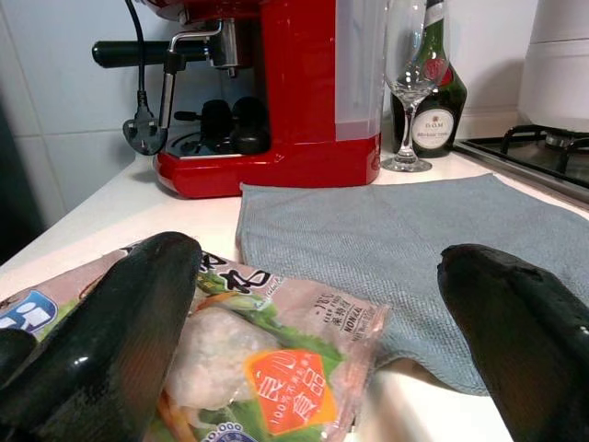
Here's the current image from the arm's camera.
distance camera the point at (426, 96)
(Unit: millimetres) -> The depth is 452 millimetres.
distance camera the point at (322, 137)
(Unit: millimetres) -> The depth is 382 millimetres.
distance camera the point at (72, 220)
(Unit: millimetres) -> The depth is 357 millimetres.
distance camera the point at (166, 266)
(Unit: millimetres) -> The depth is 79 millimetres.
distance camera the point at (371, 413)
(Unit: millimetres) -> The depth is 139 millimetres.
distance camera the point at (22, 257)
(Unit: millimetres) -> The depth is 286 millimetres.
